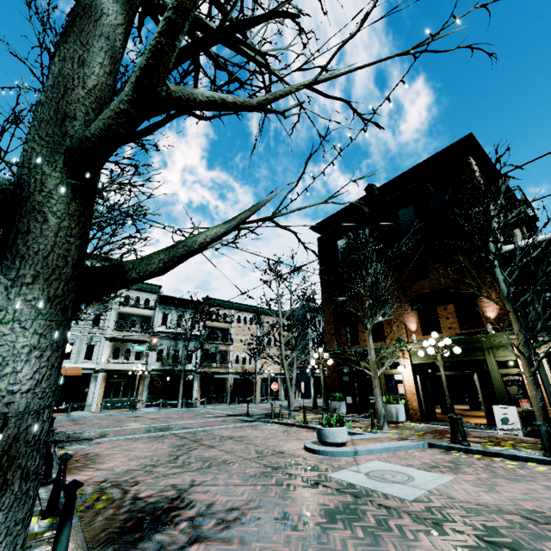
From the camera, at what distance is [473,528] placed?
4.13 m

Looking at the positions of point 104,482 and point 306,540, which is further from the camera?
point 104,482

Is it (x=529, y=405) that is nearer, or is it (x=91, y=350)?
(x=529, y=405)

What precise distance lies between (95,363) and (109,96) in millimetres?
29247

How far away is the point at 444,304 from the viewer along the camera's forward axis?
46.1 feet

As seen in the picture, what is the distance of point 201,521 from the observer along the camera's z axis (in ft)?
14.6

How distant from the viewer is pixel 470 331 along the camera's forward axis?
1298 cm

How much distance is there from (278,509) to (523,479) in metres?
5.65

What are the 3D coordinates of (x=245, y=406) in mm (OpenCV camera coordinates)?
(-2963, 13098, 27484)

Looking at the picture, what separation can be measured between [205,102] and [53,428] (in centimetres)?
981

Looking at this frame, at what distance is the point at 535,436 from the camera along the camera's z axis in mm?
10289

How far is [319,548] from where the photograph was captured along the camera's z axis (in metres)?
3.66

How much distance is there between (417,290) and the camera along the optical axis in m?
15.4

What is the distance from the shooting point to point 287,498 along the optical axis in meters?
5.31

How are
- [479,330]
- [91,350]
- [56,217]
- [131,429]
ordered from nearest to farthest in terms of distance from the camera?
[56,217]
[479,330]
[131,429]
[91,350]

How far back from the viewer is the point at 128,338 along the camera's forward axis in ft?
89.1

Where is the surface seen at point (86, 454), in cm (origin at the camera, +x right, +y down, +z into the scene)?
(-617, 583, 899)

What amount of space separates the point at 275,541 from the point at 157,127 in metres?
5.12

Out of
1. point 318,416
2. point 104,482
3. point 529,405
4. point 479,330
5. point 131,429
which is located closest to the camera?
point 104,482

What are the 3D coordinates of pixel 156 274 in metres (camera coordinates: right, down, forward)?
(-0.68, -0.01, 1.56)

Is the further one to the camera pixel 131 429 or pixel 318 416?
pixel 318 416

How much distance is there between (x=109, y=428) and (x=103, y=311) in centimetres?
1261

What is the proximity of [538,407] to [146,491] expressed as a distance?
10965 mm
